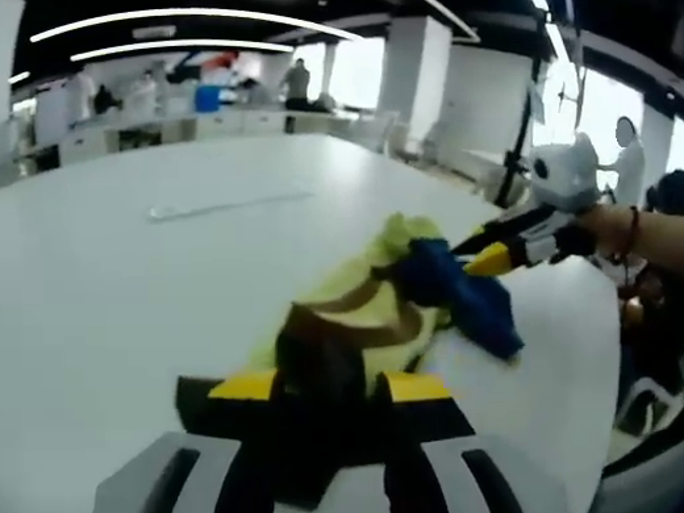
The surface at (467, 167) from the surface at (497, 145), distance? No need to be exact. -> 69 centimeters
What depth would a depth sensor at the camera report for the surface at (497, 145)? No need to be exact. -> 367 centimeters
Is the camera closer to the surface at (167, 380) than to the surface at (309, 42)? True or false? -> true
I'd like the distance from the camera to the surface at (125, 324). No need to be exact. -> 18 centimeters
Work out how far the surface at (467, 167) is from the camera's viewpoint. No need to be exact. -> 419 centimeters
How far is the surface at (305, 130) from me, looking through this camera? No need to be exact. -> 324 centimeters
